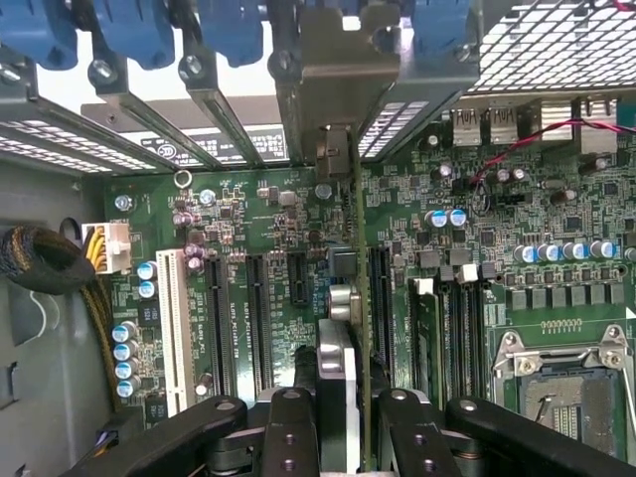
Could you tell me how far apart the empty processor socket near column 561, row 388 and the motherboard near column 249, row 209 really are?
(1) 3.4 inches
(2) 15.9 inches
(3) 1.6 inches
(4) 7.3 inches
4

How far away does the motherboard near column 249, row 209 sit from the point where this was shot?
(1) 4.2 inches
(2) 7.7 inches
2

What depth would a depth sensor at the camera report for the empty processor socket near column 561, row 388?
(1) 3.8 inches
(2) 35.7 inches
(3) 16.9 inches
(4) 8.0 inches
4

